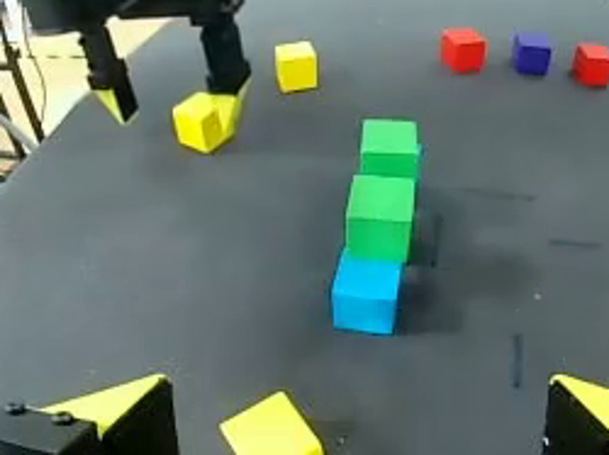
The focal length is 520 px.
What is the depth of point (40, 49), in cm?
222.9
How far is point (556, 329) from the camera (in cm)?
25.6
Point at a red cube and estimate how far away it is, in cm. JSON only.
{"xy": [464, 49], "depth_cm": 43.9}
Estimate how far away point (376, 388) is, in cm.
23.2
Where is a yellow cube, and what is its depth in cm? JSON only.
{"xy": [278, 451], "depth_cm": 17.8}
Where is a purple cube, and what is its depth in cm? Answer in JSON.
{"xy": [534, 52], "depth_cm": 44.3}
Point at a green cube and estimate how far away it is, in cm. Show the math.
Position in the image: (381, 203)
Endpoints: (376, 260), (383, 177)
Apparent size = sqrt((383 - 376)^2 + (260 - 177)^2) = 83 px
Actual size ≈ 4.0 cm
Distance = focal length * actual size / apparent size = 520 * 4.0 / 83 = 25.1 cm
